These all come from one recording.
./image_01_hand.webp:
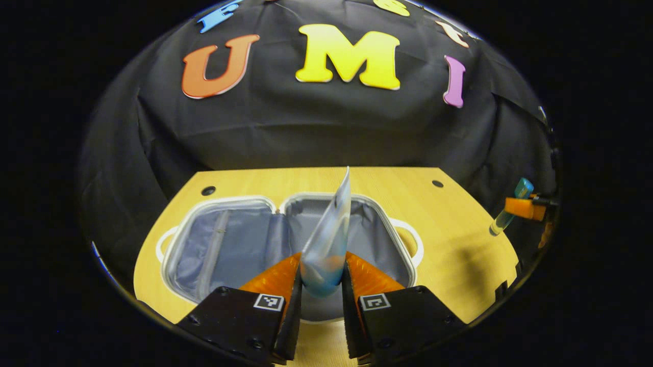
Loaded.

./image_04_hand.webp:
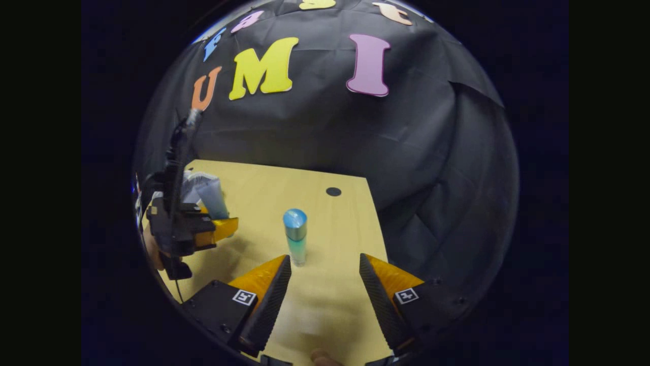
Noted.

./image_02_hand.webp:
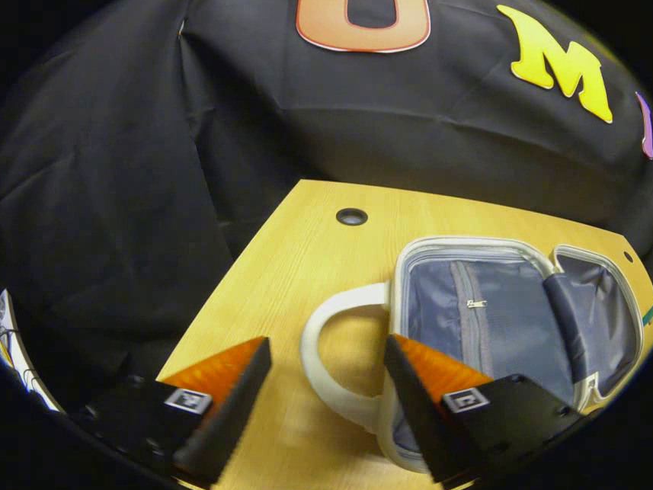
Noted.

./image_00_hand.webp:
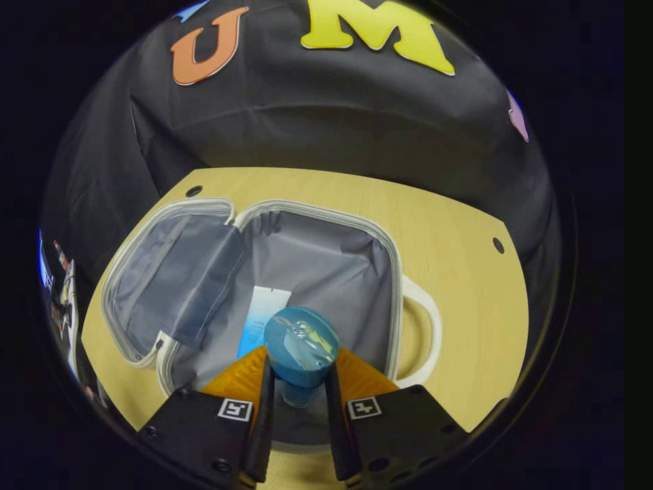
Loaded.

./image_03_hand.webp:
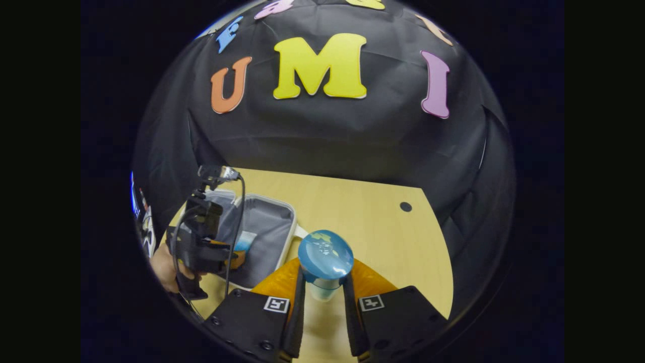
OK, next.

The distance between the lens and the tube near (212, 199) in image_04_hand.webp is 20.2 cm.
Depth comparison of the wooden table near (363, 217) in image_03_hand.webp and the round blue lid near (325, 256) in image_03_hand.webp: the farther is the wooden table.
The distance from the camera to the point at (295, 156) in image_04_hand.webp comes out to 72.5 cm.
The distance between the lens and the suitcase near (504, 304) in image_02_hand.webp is 19.1 cm.
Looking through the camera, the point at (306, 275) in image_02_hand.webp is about 26.4 cm away.
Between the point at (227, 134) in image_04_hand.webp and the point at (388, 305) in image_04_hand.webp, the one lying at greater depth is the point at (227, 134) in image_04_hand.webp.
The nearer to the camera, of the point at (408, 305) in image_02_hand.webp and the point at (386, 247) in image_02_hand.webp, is the point at (408, 305) in image_02_hand.webp.
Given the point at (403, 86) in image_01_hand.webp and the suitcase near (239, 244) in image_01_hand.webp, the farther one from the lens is the point at (403, 86) in image_01_hand.webp.
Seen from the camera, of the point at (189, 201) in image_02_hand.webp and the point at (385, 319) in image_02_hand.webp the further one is the point at (189, 201) in image_02_hand.webp.
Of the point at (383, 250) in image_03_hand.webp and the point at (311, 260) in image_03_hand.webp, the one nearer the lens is the point at (311, 260) in image_03_hand.webp.
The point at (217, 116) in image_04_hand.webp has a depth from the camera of 58.1 cm.
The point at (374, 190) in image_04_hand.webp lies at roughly 80.0 cm from the camera.
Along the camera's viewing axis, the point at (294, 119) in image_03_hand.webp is 59.8 cm out.
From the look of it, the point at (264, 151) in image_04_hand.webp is 71.4 cm from the camera.
